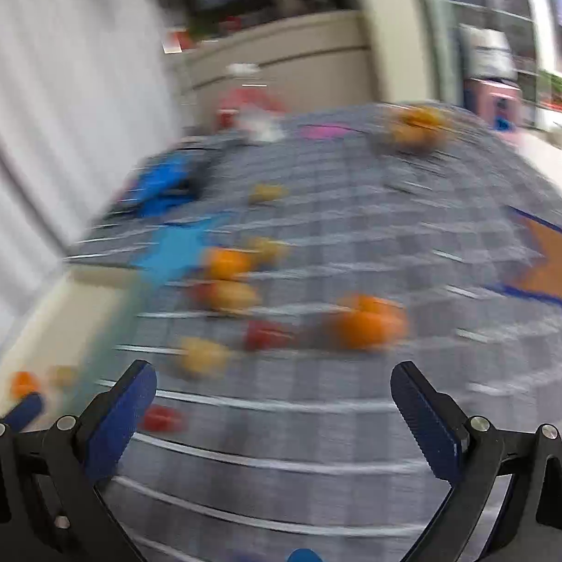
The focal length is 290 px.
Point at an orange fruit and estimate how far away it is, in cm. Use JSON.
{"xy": [365, 323], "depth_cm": 15.9}
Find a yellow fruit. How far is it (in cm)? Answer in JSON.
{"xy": [203, 355], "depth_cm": 18.4}
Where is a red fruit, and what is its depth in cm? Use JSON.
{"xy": [266, 335], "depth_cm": 18.7}
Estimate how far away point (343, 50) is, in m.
1.090
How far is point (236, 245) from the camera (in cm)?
28.9
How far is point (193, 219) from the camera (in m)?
0.354
